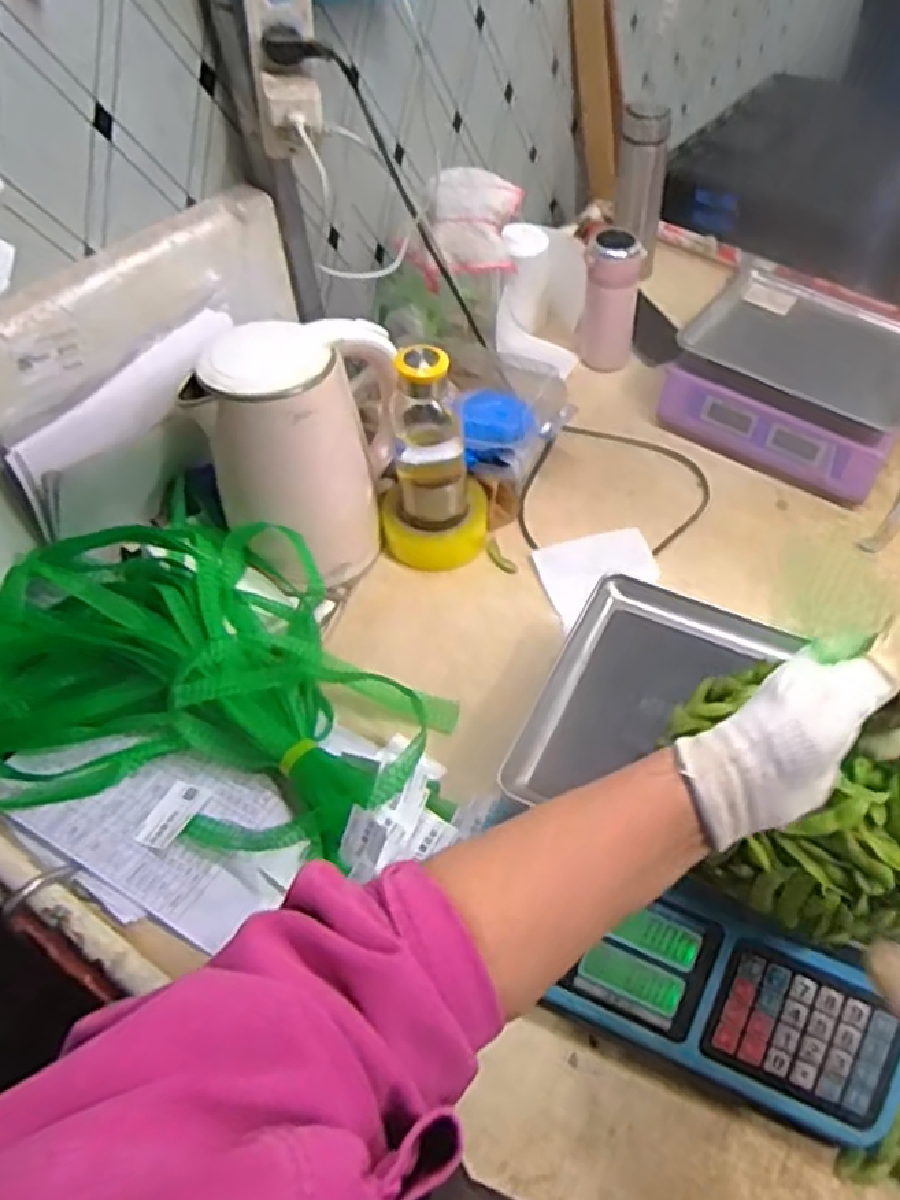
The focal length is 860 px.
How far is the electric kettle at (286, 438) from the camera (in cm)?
82.3
